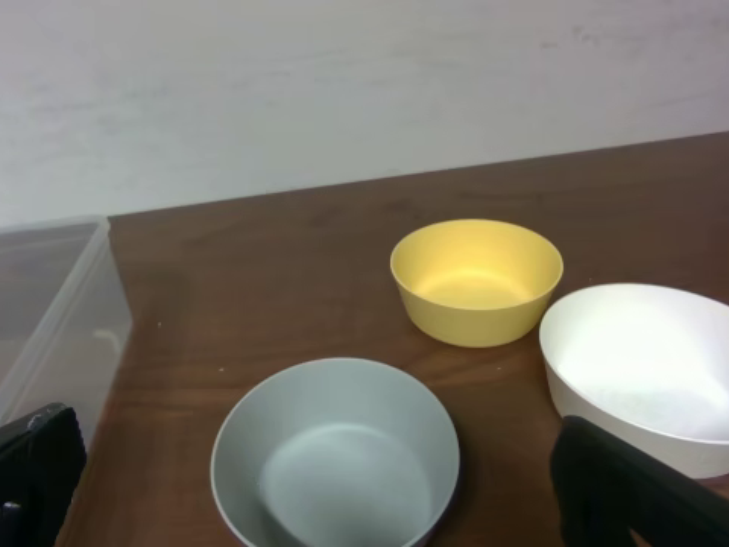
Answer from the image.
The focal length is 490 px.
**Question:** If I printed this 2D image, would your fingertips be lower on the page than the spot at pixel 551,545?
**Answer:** no

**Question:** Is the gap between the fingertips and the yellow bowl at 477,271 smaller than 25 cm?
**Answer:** no

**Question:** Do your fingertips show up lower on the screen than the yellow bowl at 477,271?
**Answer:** yes

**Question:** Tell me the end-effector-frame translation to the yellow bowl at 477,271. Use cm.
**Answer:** right 13.5 cm, down 9.5 cm and forward 29.5 cm

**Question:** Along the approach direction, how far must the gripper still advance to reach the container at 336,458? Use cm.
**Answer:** around 14.1 cm

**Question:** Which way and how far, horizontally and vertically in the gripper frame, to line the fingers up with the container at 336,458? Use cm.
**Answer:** right 1.4 cm and down 14.4 cm

